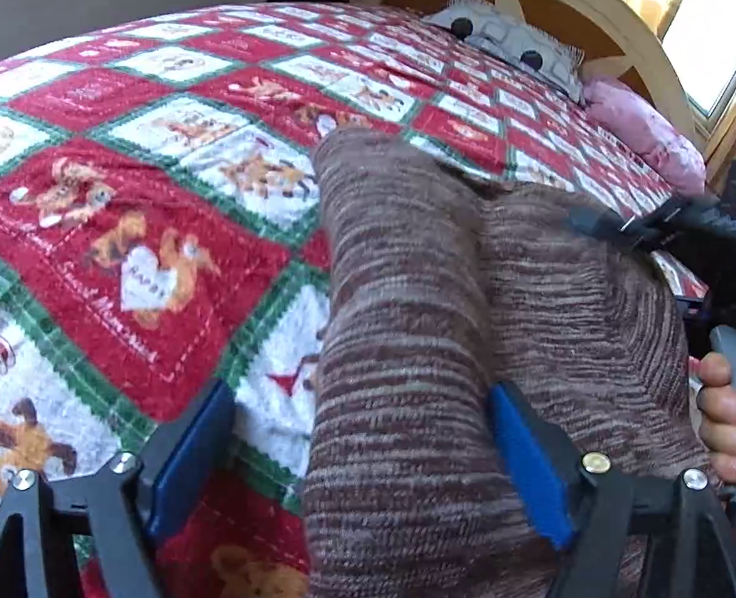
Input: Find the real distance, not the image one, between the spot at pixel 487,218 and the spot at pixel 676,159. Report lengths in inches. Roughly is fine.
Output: 53 inches
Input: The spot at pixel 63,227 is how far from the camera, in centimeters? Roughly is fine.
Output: 12 centimeters
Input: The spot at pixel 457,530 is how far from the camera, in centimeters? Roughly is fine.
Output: 8 centimeters
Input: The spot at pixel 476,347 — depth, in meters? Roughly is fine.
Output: 0.11 meters
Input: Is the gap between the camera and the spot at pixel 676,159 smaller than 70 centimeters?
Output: No
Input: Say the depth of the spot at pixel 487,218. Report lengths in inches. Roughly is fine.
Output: 8 inches
